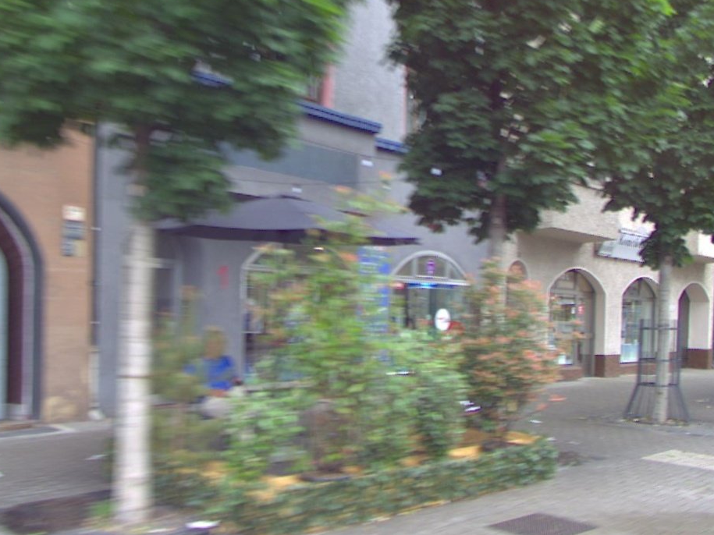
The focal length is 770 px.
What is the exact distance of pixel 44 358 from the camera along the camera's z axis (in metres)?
8.71

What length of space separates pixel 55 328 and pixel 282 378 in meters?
4.56

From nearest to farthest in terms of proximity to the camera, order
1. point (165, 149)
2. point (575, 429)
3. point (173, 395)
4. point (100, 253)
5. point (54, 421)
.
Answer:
point (165, 149) → point (173, 395) → point (54, 421) → point (100, 253) → point (575, 429)

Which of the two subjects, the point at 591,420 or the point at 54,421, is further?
the point at 591,420

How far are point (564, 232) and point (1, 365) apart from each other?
13.0 m

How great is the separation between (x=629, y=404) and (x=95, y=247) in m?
9.14

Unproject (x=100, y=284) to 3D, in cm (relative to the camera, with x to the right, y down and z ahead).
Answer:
(-321, 19, 935)

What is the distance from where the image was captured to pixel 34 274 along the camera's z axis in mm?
8827

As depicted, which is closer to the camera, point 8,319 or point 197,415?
point 197,415

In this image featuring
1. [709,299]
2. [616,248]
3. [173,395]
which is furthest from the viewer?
[709,299]

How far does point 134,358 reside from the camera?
5188 millimetres

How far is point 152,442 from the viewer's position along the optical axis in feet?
19.5

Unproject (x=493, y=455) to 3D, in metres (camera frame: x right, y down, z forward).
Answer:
(1.14, 1.54, 6.69)

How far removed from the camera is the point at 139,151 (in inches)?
205

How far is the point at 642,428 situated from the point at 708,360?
16034mm

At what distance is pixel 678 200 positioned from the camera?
1170 cm

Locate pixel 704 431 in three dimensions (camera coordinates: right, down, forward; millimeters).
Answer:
(4423, 2069, 10623)

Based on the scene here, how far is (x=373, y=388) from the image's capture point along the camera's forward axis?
5.81 m

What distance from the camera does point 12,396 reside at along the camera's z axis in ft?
28.9

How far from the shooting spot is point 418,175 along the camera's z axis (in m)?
8.61

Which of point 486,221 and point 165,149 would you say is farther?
point 486,221

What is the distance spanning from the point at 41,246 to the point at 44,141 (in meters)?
3.91

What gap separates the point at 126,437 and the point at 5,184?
453 cm
